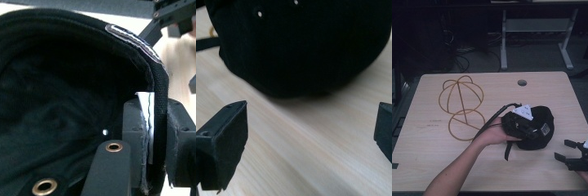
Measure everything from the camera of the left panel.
<question>Check whether the spot at pixel (x=159, y=151) lies at a greater depth than the spot at pixel (x=8, y=161). Return a boolean.</question>
<answer>false</answer>
<question>depth of the spot at pixel (x=157, y=48)
A rough figure will do.</question>
<answer>305 mm</answer>
<question>The spot at pixel (x=151, y=186) and the spot at pixel (x=177, y=9): which one is nearer to the camera?</question>
<answer>the spot at pixel (x=151, y=186)</answer>
<question>Depth to the spot at pixel (x=186, y=178), please. A rough figure will do.</question>
<answer>76 mm</answer>
<question>What's the depth of the spot at pixel (x=149, y=12) in this frame? A rough figure will do.</question>
<answer>1313 mm</answer>
